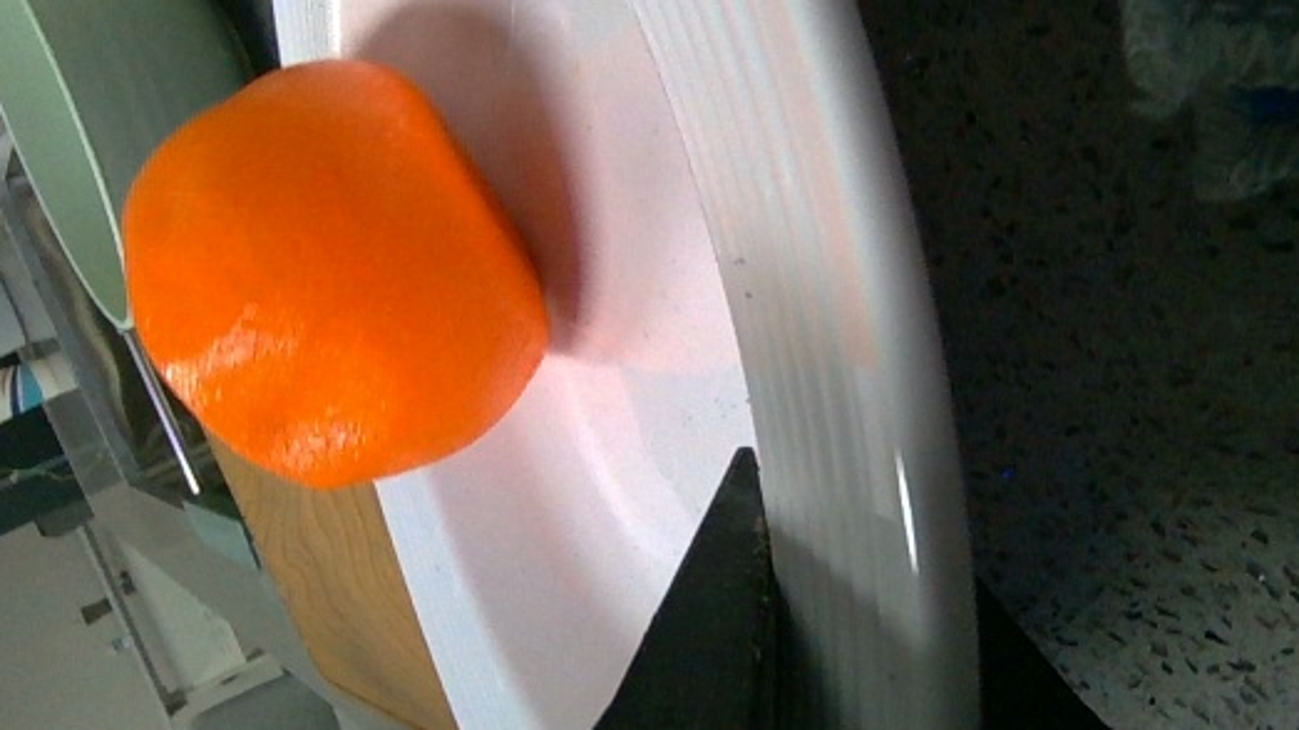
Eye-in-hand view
- Trimming one side off the image so that the green bowl near (x=100, y=40) stays in, which side goes, the left or right?
[A] left
[B] right
- B
- If the photo were mistakenly rotated 180 degrees and then flipped top-to-bottom, which side of centre would the orange near (x=334, y=286) be on, right or left?
[A] right
[B] left
- A
